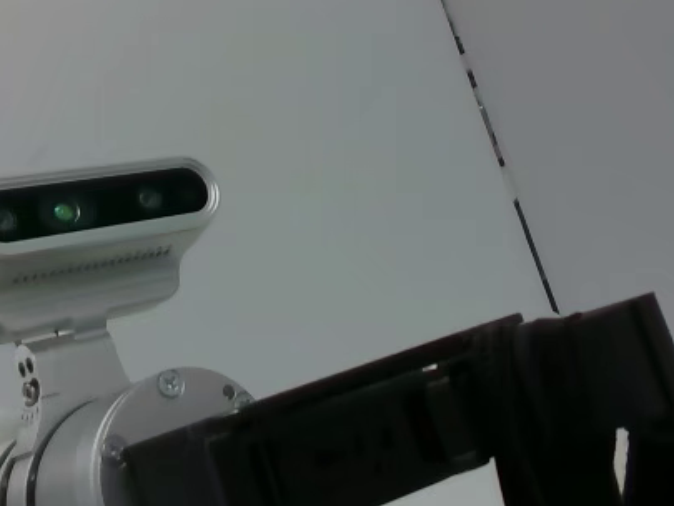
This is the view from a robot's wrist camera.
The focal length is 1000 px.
Query: From where the camera is, is pixel (371, 292) the more distant one compared to pixel (495, 398)? Answer yes or no.
Result: Yes
Query: Which sits in front relative to the camera, pixel (486, 365) or pixel (250, 54)?
Result: Pretty sure it's pixel (486, 365).
Query: From this vantage point, how far off is pixel (330, 9)?
Result: Estimated at 76.0 centimeters.
